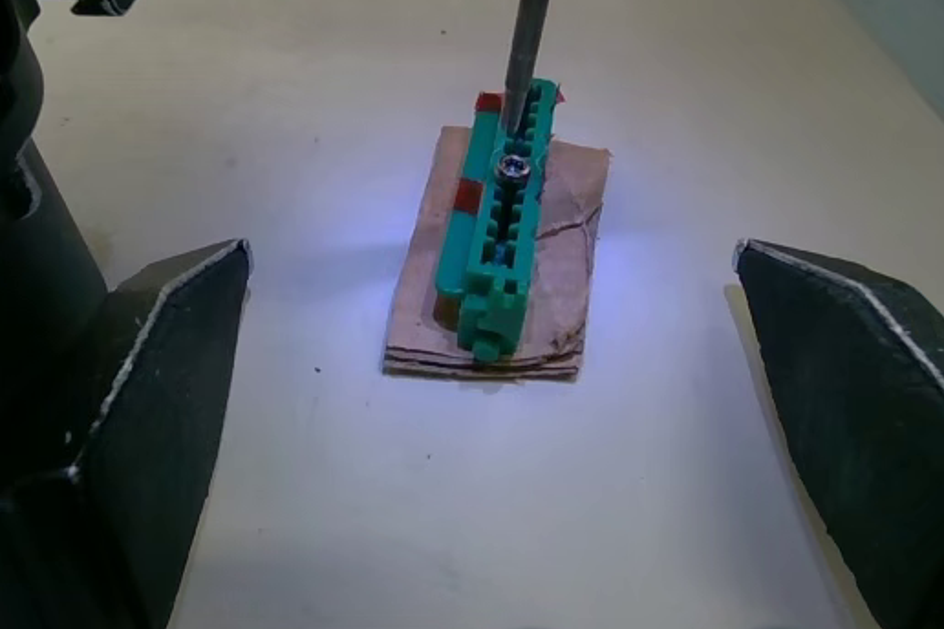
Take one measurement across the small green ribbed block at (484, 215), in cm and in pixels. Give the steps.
Physical span: about 1.2 cm
Endpoints: (452, 210), (537, 225)
Apparent span = sqrt((537 - 452)^2 + (225 - 210)^2) = 86 px
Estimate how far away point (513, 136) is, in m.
0.101
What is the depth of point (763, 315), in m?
0.089
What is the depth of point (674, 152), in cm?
13.0
